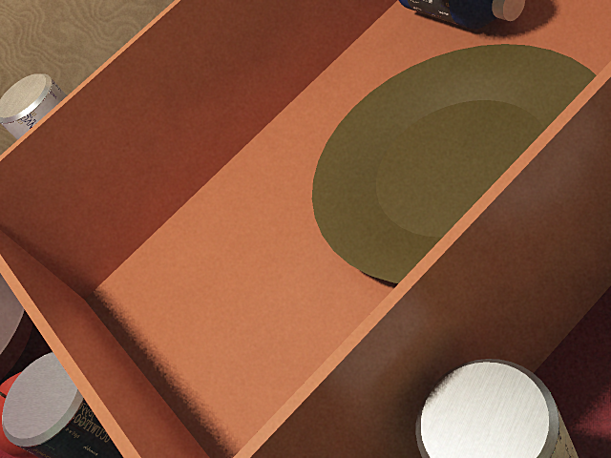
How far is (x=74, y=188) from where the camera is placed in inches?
26.87

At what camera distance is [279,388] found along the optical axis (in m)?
0.581

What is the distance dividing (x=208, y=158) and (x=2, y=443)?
12.72 inches

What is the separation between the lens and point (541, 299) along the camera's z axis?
0.467 m

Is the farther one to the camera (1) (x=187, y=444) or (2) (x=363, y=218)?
(2) (x=363, y=218)

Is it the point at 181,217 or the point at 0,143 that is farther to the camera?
the point at 0,143

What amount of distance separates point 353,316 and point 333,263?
5.9cm

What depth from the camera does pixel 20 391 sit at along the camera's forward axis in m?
0.542

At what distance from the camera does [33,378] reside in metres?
0.544

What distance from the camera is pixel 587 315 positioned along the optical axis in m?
0.514

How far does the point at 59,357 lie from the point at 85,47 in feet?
2.942

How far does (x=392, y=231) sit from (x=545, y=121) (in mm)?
156

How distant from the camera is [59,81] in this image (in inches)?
50.06

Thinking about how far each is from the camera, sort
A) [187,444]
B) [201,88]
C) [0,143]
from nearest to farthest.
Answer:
[187,444] → [201,88] → [0,143]

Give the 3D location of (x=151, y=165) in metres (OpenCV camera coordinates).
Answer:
(-0.148, -0.061, 0.720)

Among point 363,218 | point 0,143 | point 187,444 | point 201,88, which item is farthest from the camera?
point 0,143

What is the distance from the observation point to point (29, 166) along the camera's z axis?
64.7 cm

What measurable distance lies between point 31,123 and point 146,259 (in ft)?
0.689

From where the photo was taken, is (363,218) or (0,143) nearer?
(363,218)

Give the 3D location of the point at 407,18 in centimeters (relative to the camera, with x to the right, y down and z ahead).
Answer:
(10.7, -22.2, 79.1)

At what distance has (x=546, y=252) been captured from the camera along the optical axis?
0.446m

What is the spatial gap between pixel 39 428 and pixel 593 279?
1.271ft

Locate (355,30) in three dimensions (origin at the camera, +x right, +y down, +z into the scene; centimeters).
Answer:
(5.4, -21.3, 80.0)
